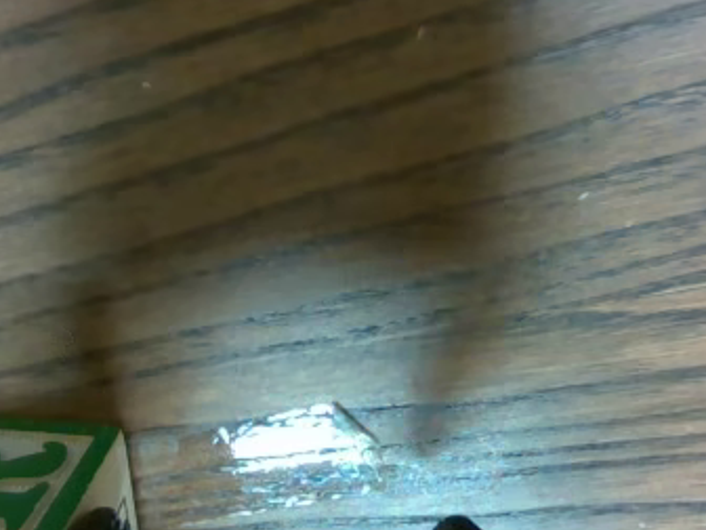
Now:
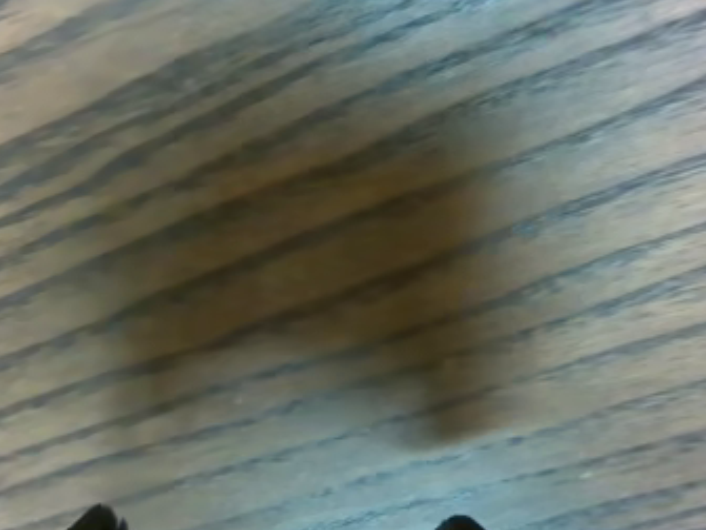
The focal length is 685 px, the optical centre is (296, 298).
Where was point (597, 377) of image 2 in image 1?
[615, 59]
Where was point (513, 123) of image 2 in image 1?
out of view
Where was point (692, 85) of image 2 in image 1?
out of view
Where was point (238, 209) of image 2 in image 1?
out of view
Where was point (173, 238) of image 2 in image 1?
out of view
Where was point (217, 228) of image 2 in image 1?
out of view
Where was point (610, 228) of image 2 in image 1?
out of view
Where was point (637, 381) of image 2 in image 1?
[666, 66]
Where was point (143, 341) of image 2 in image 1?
out of view
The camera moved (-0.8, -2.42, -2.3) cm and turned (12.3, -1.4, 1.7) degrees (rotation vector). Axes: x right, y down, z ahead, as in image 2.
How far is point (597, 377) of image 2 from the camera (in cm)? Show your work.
Match in image 1: (615, 59)
Lens distortion: small
Without the rotation = (615, 59) rotated by (-12.3, 1.4, -1.7) degrees = (614, 204)
Parallax in y = 204 − 377 = -173 px
Pixels from centre = 204 − 298 = -94 px
Depth = (focal length × move down − pixels from centre × move ahead) / parallax = (685 × (-2.42) − (-94) × (-2.3)) / (-173) = (-1657.7 − 216.2) / (-173) = -1873.9 / (-173) = 10.8 cm
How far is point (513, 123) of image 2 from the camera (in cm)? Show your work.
Match in image 1: out of view, so can't triangulate
Depth ≈ 9.9 cm
